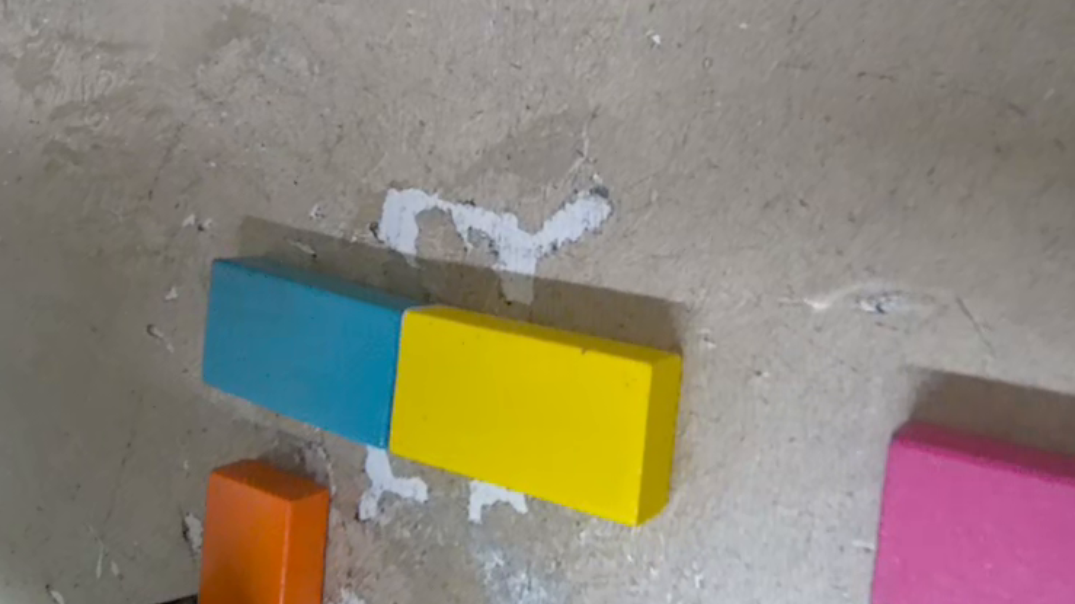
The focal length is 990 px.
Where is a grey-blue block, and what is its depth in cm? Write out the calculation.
Location: (297, 332)
Endpoints: (287, 415), (316, 276)
Size in the image = √((316 - 287)² + (415 - 276)²) = 142 px
Physical size ≈ 3.2 cm
Distance = focal length · physical size / size in the image = 990 · 3.2 / 142 = 22.3 cm
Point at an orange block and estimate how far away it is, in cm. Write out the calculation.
Location: (268, 508)
Endpoints: (199, 584), (321, 594)
Size in the image = √((321 - 199)² + (594 - 584)²) = 122 px
Physical size ≈ 3.1 cm
Distance = focal length · physical size / size in the image = 990 · 3.1 / 122 = 25.2 cm
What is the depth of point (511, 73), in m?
0.216
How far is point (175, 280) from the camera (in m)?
0.269
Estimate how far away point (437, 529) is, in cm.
22.7
